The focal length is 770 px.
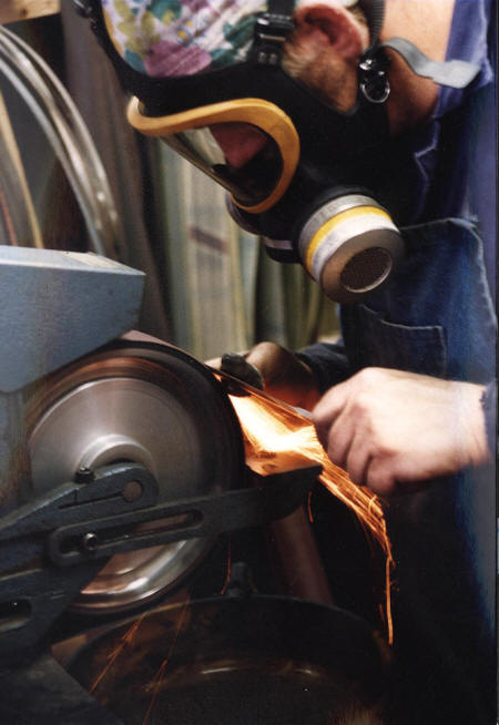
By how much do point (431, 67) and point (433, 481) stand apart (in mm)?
574

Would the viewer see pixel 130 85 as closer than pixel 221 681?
Yes

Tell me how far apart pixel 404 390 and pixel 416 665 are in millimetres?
438

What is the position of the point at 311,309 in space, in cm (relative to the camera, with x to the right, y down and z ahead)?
(9, -8, 111)

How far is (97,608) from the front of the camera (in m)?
1.10

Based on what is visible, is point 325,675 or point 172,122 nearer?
point 172,122

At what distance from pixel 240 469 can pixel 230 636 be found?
1.00 feet

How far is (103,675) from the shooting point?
1123 mm

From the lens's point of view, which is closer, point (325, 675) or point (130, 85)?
point (130, 85)

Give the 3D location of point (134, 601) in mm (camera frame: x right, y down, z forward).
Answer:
(-167, 347, 1116)

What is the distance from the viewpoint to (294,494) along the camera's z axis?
3.65 feet

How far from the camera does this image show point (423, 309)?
1097 mm

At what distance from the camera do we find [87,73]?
980 mm

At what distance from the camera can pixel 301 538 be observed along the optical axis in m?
1.15

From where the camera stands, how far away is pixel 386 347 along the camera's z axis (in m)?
1.11

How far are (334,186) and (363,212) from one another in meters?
0.06

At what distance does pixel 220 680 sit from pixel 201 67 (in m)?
0.88

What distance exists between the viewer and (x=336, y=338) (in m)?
1.15

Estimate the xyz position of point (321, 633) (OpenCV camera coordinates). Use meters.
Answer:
(0.11, 0.43, 1.21)

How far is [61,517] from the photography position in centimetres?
100

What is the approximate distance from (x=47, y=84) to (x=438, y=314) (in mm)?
610
